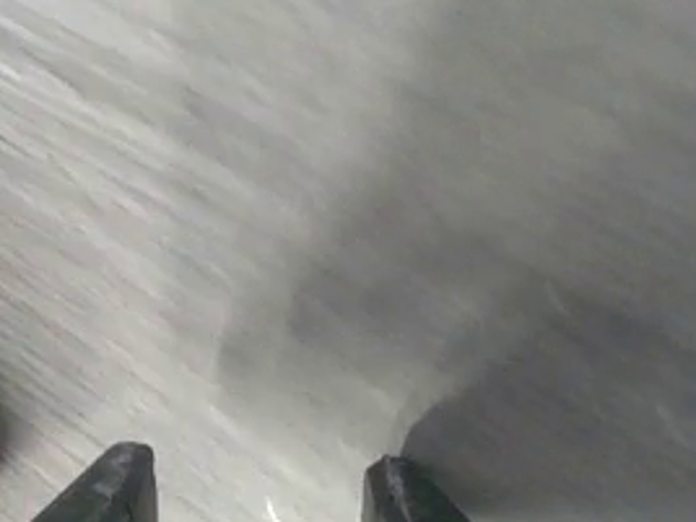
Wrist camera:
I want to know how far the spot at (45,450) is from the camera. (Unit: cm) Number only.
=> 19.7
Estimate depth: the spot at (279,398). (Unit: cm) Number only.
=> 15.5
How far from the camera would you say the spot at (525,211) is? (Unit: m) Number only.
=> 0.121
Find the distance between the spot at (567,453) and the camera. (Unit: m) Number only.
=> 0.131
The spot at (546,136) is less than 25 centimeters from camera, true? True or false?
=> True
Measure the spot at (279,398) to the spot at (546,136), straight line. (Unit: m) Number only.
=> 0.059
